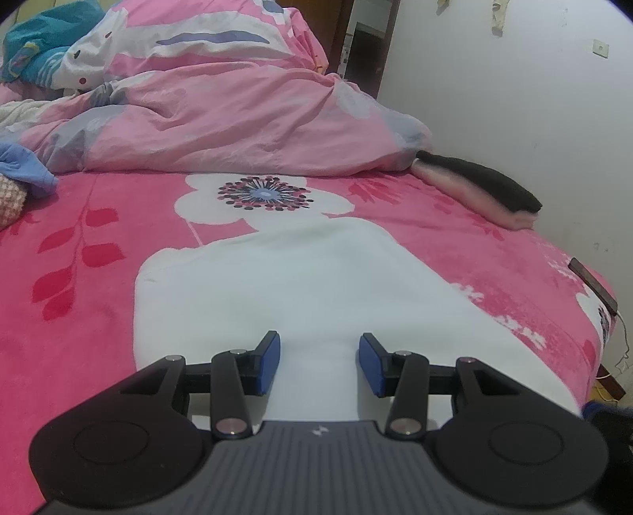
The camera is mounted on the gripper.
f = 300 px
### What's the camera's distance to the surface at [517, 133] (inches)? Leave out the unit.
43.0

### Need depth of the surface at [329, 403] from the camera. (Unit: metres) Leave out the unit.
0.126

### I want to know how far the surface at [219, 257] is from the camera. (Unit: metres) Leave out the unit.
0.209

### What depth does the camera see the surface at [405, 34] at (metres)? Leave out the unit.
1.524

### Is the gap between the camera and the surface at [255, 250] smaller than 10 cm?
No

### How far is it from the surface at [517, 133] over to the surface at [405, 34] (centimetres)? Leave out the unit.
114.6

